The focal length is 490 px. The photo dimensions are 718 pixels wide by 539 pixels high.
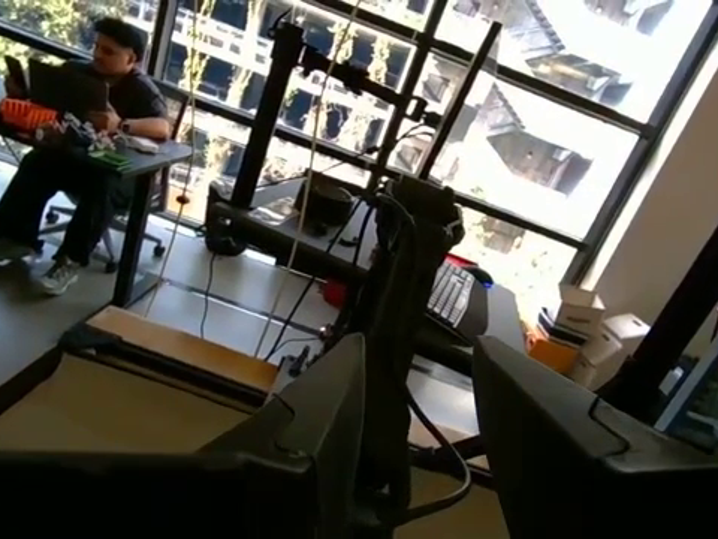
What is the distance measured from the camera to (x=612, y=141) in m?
3.093

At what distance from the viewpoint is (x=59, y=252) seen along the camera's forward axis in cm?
232.3

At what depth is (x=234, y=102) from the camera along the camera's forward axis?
3124 millimetres

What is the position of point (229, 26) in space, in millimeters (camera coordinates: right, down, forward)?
(-799, -1498, 2981)

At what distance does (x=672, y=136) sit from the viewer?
283.4cm

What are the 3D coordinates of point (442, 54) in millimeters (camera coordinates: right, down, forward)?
(515, -1335, 3013)

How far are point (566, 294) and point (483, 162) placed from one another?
3.321ft

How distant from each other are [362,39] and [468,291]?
91.99 inches

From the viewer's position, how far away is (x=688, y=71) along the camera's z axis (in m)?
2.862

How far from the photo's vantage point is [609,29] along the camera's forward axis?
2.877m

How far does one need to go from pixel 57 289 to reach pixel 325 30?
2122mm

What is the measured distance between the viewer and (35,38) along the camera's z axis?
114.55 inches

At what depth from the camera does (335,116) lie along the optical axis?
3.168m

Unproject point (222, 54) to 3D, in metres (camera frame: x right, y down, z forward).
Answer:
(-0.860, -1.347, 3.036)

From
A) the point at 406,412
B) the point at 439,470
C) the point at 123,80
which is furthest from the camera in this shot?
the point at 123,80

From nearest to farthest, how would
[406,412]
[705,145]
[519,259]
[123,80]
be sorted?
[406,412], [123,80], [705,145], [519,259]

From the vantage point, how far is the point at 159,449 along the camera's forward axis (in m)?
0.576

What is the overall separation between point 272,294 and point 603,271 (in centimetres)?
208.8

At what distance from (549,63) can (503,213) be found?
37.78 inches

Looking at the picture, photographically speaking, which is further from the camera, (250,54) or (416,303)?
(250,54)

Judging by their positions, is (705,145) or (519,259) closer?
(705,145)

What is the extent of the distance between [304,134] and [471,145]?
1103 millimetres

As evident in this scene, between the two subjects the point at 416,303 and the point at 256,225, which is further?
the point at 256,225
